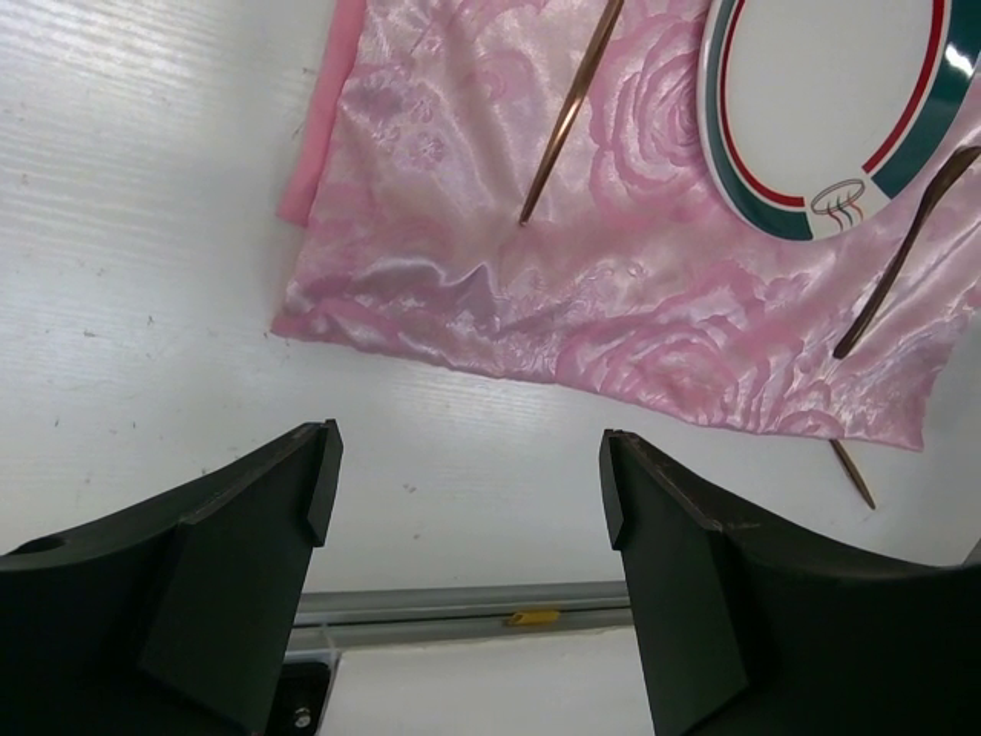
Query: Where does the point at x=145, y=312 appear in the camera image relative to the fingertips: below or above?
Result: above
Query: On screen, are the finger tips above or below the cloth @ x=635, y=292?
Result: below
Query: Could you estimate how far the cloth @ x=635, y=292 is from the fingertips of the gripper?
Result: 0.23 m
